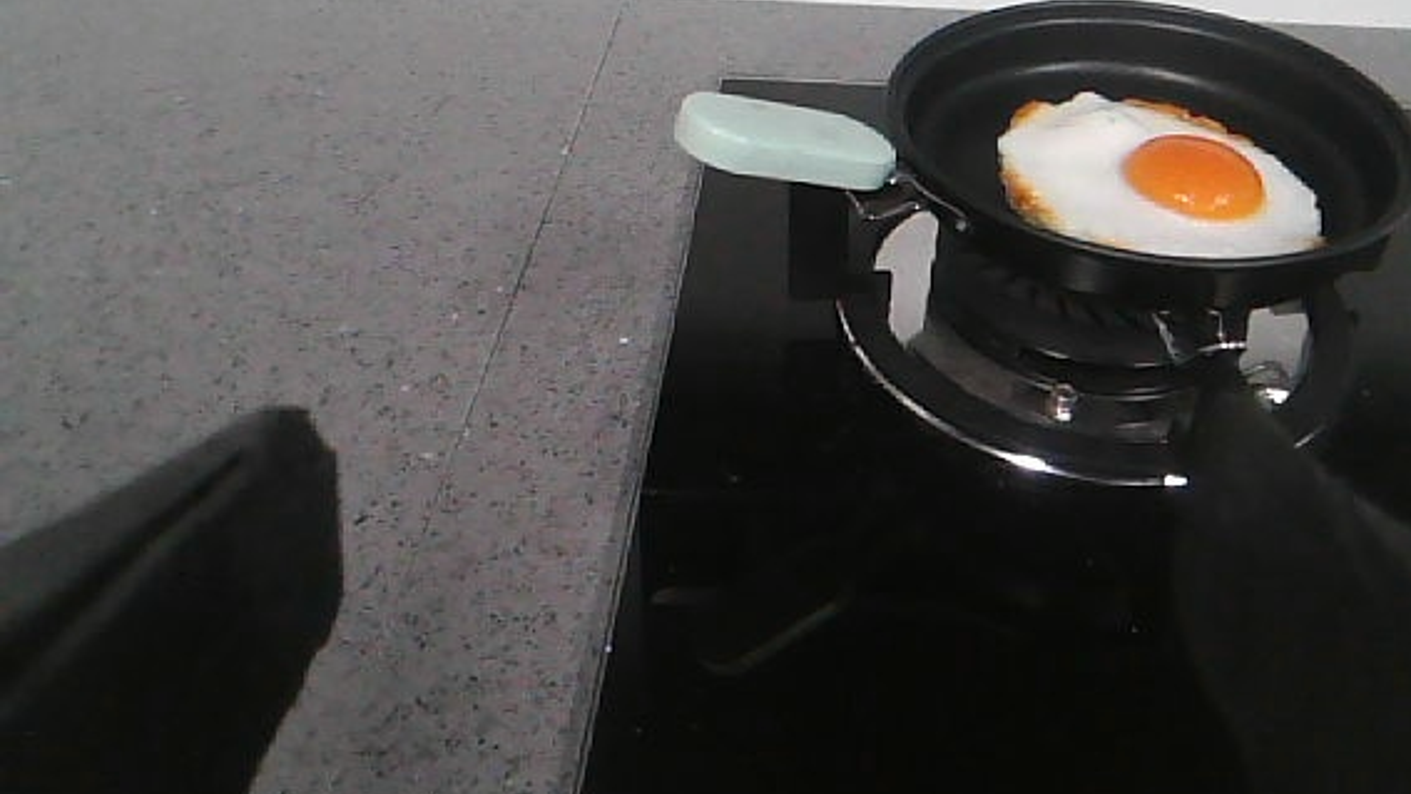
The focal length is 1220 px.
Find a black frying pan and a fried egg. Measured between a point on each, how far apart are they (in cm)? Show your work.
Black frying pan: at (1347, 133), depth ~ 40.6 cm
Fried egg: at (1155, 175), depth ~ 38.4 cm
Gap in the image plane ~ 7.1 cm
Depth gap = 40.6 - 38.4 = 2.2 cm
Straight-line distance = sqrt(gap in the image plane**2 + depth gap**2) = sqrt(7.1**2 + 2.2**2) = 7.4 cm
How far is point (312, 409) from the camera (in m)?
0.398
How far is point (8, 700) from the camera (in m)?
0.064
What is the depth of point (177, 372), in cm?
41.2
